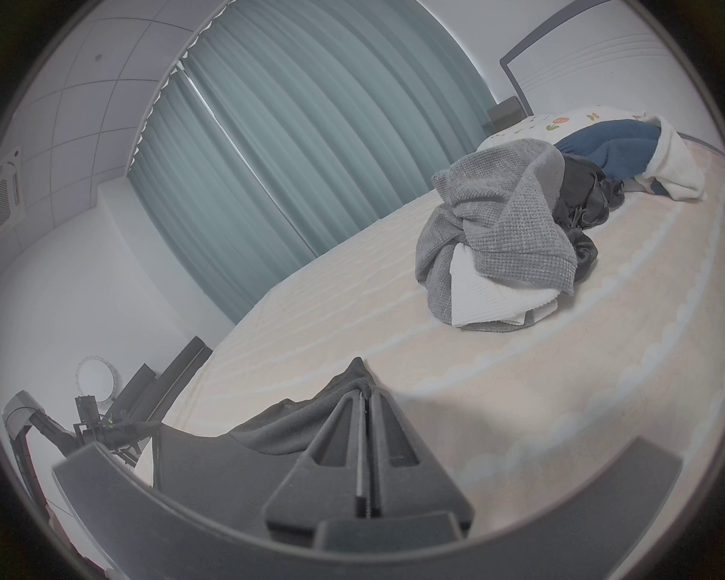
Prompt: camera to the surface at (x=367, y=330) distance pls
[centimeters] A rough figure will do.
Response: approx. 28cm

Prompt: Measure the surface at (x=185, y=313) to the surface at (x=221, y=297), straight line. [centimeters] A rough figure will do.
Response: approx. 47cm

Prompt: Please tell me the depth of the surface at (x=353, y=370) as seen from the camera. [centimeters] A rough figure will do.
Response: approx. 21cm

Prompt: From the camera's point of view, how much farther is the surface at (x=221, y=297) than the surface at (x=204, y=354)? [centimeters] A rough figure will do.
Response: approx. 29cm

Prompt: From this vantage point, how far off is the surface at (x=509, y=400)? [centimeters] A rough figure will do.
Response: approx. 11cm

